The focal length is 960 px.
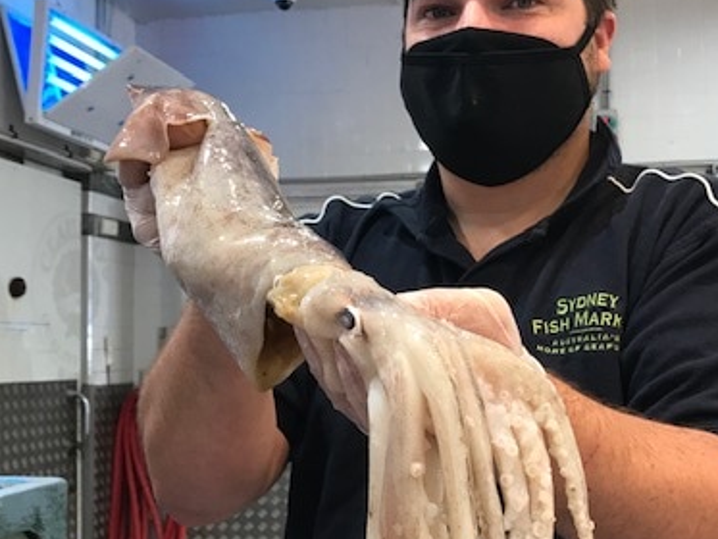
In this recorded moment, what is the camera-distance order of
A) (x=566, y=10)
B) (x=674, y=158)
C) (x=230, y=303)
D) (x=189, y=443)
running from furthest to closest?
(x=674, y=158) > (x=566, y=10) > (x=189, y=443) > (x=230, y=303)

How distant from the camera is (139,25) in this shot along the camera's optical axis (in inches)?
229

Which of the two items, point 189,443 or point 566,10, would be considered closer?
point 189,443

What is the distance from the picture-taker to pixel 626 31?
5.20 m

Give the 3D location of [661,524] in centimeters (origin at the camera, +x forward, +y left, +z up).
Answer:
(91, -29, -25)

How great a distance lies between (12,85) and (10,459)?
1660 millimetres

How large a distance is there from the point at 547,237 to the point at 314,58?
4.39 metres

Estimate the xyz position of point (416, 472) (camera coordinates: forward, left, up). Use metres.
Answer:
(0.63, -0.04, -0.13)

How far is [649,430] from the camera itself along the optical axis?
93 cm

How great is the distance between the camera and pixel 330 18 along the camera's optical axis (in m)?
5.57

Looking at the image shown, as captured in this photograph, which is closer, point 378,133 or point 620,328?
point 620,328

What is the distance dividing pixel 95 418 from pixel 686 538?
439cm

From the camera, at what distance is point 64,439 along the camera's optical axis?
15.7 feet

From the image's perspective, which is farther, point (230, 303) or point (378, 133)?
point (378, 133)

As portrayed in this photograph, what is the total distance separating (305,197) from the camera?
18.5ft

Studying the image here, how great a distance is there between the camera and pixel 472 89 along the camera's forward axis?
4.76 ft

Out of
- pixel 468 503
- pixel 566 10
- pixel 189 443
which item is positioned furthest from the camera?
pixel 566 10

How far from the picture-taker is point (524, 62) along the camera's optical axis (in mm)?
1449

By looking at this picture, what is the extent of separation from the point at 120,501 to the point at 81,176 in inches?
66.4

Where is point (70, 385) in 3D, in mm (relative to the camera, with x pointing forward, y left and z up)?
(4843, 1409, -570)

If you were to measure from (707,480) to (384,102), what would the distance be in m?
4.66

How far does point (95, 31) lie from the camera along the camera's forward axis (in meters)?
4.74

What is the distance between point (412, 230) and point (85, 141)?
364 centimetres
